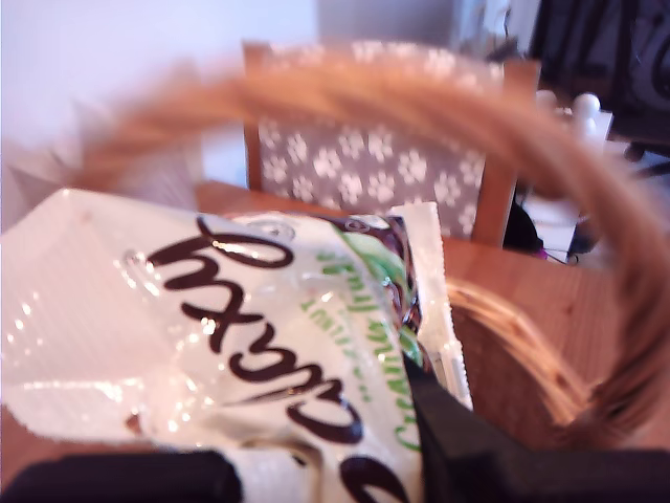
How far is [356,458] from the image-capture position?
0.286 feet

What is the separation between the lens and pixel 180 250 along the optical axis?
107mm

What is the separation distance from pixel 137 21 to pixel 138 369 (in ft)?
1.692

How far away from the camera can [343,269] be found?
10.8 centimetres

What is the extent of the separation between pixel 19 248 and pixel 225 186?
0.334m

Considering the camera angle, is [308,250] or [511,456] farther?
[308,250]

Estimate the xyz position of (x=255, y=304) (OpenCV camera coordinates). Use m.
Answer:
(-0.019, 0.010, 0.103)

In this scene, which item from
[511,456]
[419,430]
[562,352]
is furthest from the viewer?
[562,352]

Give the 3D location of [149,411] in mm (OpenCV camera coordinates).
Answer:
(-38, 31, 95)

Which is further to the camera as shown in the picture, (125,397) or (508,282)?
(508,282)

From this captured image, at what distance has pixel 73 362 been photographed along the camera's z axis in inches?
3.77

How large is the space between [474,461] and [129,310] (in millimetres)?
75

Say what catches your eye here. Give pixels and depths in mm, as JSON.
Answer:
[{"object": "white Galaxy pouch", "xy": [242, 335], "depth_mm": 101}]

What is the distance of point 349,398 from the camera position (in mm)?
94

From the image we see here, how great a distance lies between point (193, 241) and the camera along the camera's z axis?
0.108 metres

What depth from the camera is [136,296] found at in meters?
0.102

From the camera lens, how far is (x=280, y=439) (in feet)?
0.271
